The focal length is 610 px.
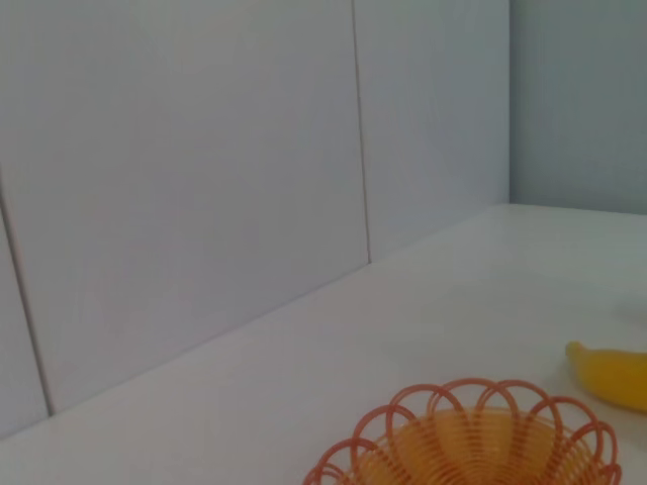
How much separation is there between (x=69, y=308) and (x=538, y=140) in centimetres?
70.2

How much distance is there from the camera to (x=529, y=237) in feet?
2.529

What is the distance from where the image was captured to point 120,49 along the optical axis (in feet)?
1.439

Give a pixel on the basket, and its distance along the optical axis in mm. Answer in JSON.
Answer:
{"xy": [475, 445], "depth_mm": 348}

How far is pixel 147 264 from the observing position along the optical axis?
48.5 cm

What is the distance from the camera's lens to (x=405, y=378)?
0.465 meters

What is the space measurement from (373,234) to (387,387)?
278mm

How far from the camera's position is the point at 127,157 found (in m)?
0.456

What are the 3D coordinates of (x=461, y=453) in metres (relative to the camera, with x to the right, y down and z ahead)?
(0.080, 0.116, 0.345)

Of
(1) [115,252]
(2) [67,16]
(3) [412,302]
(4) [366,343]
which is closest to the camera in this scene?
(2) [67,16]

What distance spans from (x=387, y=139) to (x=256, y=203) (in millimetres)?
206

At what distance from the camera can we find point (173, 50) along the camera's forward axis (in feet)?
1.540

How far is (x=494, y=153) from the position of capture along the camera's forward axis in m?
0.893

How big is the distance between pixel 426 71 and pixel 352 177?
6.85 inches

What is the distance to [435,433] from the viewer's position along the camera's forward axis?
1.137 ft

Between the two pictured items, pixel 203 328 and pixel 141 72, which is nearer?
pixel 141 72

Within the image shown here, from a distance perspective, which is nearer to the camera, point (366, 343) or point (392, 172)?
point (366, 343)

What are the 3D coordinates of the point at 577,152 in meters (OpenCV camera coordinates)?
(0.364, -0.131, 0.867)
